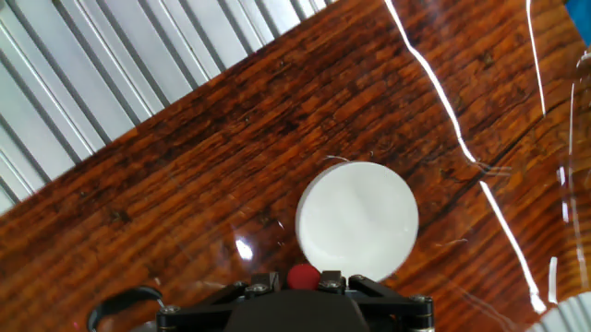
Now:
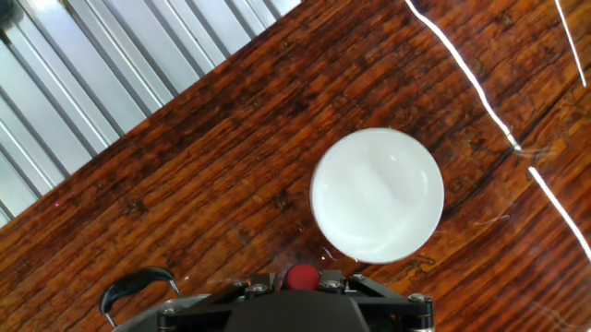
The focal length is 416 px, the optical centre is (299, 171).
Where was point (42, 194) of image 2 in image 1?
[20, 199]
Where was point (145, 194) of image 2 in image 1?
[129, 203]
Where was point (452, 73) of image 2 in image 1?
[433, 105]
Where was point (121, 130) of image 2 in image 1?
[108, 138]
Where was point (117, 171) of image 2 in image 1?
[101, 179]
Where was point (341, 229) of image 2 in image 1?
[319, 247]
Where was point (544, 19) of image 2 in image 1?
[520, 61]
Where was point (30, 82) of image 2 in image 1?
[10, 80]
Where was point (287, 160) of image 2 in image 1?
[273, 177]
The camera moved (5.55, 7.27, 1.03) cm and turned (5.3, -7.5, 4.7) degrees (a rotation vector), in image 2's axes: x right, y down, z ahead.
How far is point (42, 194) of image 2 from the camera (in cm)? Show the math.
Match in image 1: (20, 199)
Lens distortion: small
Without the rotation = (20, 199) rotated by (-5.3, 7.5, -4.7) degrees = (95, 254)
Parallax in y = 254 − 194 = 60 px
Pixels from centre = 254 − 171 = 83 px
Depth = (focal length × move down − pixels from centre × move ahead) ÷ parallax = (416 × 7.27 − 83 × 1.03) ÷ 60 = (3024.32 − 85.49) ÷ 60 = 2938.83 ÷ 60 = 49.0 cm
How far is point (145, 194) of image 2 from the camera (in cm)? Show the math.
Match in image 1: (129, 203)
Lens distortion: small
Without the rotation = (129, 203) rotated by (-5.3, 7.5, -4.7) degrees = (193, 251)
Parallax in y = 251 − 194 = 57 px
Pixels from centre = 251 − 171 = 80 px
Depth = (focal length × move down − pixels from centre × move ahead) ÷ parallax = (416 × 7.27 − 80 × 1.03) ÷ 57 = (3024.32 − 82.4) ÷ 57 = 2941.92 ÷ 57 = 51.6 cm
